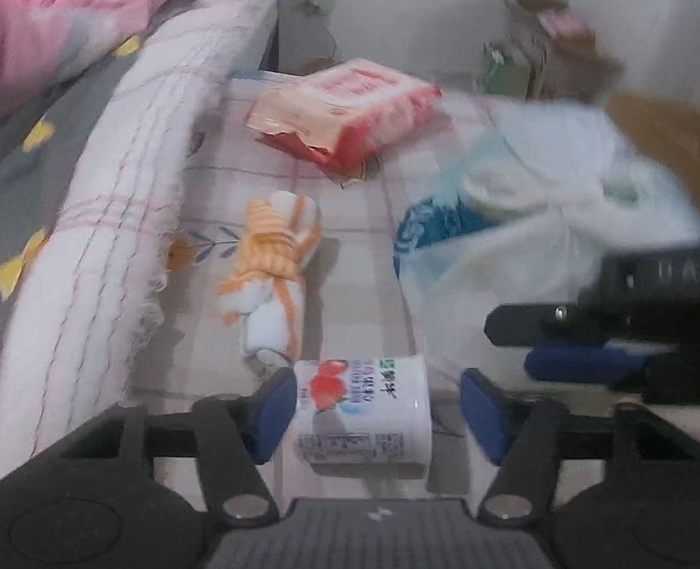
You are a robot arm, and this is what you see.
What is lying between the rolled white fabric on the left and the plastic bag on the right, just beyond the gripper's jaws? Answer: an orange-and-white striped cloth
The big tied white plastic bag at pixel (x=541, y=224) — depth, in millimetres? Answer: 238
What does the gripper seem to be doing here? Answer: grasping a white container
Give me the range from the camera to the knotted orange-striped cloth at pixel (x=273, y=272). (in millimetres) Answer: 261
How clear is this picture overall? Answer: It is rather soft and grainy, with noticeable blur on the plastic bag and the dark object at the right.
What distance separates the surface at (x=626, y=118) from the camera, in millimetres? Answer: 313
